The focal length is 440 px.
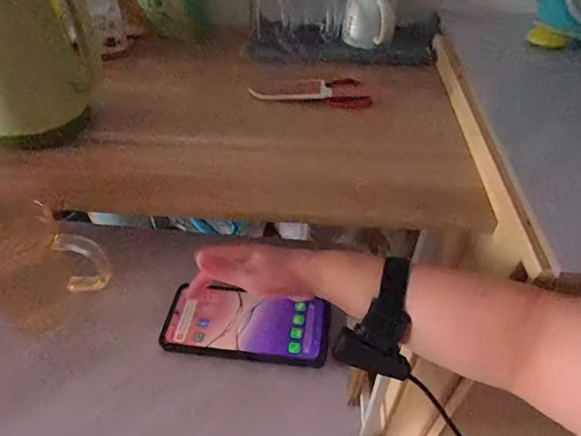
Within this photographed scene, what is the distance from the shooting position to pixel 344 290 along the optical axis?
1.331ft

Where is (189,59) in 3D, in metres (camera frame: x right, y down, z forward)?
(-0.185, -0.289, 0.806)

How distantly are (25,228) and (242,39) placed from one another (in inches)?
19.23

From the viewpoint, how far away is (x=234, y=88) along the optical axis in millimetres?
802

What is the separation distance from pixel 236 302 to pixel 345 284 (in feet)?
0.406

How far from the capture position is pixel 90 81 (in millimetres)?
513

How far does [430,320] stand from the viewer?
14.65 inches

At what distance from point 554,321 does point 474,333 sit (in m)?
0.059

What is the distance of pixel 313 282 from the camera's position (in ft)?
1.341

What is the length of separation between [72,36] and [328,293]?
390mm

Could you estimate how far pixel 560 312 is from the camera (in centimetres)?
31.3

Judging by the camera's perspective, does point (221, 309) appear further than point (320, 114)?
No

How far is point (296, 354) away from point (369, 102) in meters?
0.360

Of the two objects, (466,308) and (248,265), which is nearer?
(466,308)

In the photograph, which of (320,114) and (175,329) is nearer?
(175,329)

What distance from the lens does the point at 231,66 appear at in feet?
2.589

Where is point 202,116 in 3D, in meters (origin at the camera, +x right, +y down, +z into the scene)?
(-0.174, -0.201, 0.871)

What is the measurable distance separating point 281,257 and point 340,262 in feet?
0.177

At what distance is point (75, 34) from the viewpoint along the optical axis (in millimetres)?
481

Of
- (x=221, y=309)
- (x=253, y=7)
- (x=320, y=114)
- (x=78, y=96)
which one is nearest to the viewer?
(x=221, y=309)

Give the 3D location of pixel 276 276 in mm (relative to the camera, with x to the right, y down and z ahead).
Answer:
(-13, 54, 407)

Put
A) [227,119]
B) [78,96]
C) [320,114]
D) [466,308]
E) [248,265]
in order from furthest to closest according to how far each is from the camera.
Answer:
[227,119] > [320,114] > [78,96] > [248,265] > [466,308]

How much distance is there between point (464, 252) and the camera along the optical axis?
19.39 inches
